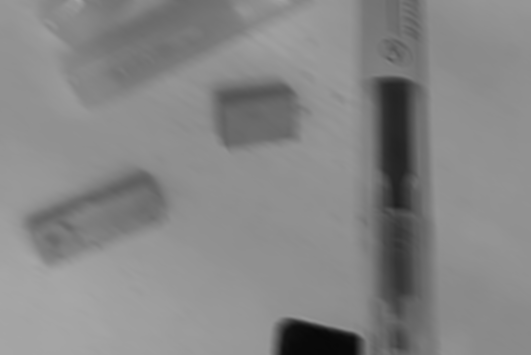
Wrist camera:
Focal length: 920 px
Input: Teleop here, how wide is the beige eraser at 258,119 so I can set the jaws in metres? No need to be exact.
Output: 0.03 m.
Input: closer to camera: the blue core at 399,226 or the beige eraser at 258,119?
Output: The blue core.
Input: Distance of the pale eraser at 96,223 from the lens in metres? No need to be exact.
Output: 0.39 m.
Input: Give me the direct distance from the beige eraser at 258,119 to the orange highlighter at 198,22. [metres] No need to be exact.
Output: 0.05 m.
